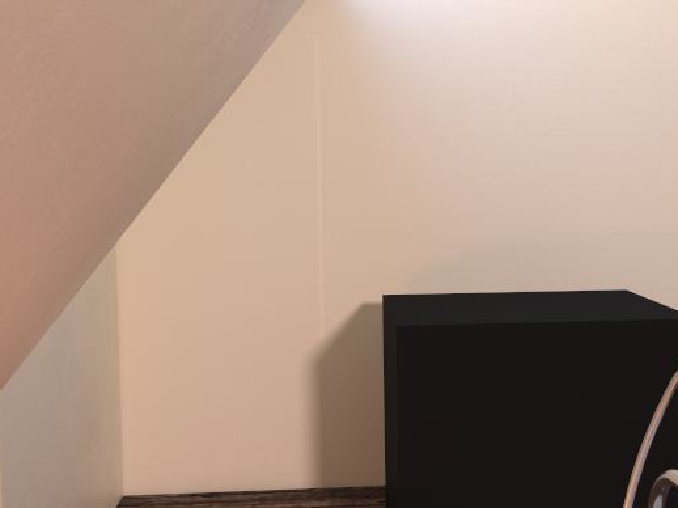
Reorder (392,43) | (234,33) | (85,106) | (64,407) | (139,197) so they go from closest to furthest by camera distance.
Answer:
(85,106) → (234,33) → (139,197) → (64,407) → (392,43)

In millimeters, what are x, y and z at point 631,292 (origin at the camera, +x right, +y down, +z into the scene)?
(1016, 135, 3964)

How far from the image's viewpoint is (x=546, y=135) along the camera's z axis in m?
4.32

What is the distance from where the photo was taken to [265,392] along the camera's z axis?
173 inches

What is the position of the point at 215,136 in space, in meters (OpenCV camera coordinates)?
(-0.45, -0.43, 4.31)

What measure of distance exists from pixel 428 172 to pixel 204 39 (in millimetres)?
3070

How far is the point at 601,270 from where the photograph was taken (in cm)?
437

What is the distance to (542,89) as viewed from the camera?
14.2 feet

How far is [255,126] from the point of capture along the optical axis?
431 cm

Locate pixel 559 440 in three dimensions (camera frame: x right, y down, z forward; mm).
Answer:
(633, 536, 3295)

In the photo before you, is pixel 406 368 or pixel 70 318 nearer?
pixel 406 368

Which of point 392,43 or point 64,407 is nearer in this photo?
point 64,407

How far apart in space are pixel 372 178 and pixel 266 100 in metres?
0.48

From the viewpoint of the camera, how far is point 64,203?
48.9 inches

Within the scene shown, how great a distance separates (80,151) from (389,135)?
3244 millimetres

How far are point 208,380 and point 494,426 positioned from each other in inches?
56.7

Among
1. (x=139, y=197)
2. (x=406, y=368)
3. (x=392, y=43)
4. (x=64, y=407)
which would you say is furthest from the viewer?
(x=392, y=43)

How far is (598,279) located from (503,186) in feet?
1.69

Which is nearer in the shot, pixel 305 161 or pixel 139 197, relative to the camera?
pixel 139 197

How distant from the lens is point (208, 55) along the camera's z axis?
4.59ft

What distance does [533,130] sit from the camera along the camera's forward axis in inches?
170

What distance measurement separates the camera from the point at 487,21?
169 inches

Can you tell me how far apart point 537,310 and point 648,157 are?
3.74ft
